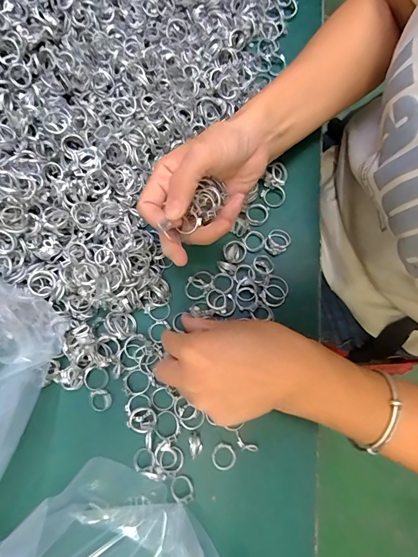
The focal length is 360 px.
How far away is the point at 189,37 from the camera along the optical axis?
380 millimetres

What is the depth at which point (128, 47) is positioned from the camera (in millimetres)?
372

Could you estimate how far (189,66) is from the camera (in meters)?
0.371

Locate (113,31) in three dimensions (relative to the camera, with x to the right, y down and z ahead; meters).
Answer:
(-0.101, -0.260, 0.377)

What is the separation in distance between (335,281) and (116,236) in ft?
0.857

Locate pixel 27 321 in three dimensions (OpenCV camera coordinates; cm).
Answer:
(-16.0, 3.8, 31.5)

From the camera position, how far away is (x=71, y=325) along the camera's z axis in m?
0.315

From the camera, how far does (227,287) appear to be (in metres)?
0.336

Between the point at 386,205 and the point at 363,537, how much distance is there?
1057 millimetres

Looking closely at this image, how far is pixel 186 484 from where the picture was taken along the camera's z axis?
29.6cm

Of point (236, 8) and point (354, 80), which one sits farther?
point (236, 8)

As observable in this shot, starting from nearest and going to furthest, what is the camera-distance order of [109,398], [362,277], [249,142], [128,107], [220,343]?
[220,343], [249,142], [109,398], [128,107], [362,277]

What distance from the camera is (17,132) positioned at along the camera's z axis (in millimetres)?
317

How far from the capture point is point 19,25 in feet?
1.087

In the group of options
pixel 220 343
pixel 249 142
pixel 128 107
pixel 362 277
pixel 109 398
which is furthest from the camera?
pixel 362 277

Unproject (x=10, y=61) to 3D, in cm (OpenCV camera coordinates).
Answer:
(-18.8, -20.6, 33.8)

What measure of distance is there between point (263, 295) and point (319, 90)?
0.607 feet

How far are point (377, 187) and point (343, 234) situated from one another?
15.5 cm

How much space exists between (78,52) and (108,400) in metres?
0.336

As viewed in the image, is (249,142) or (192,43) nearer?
(249,142)

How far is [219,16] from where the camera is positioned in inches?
15.15

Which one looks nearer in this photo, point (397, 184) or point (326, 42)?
point (397, 184)

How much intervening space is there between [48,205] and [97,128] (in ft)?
0.297
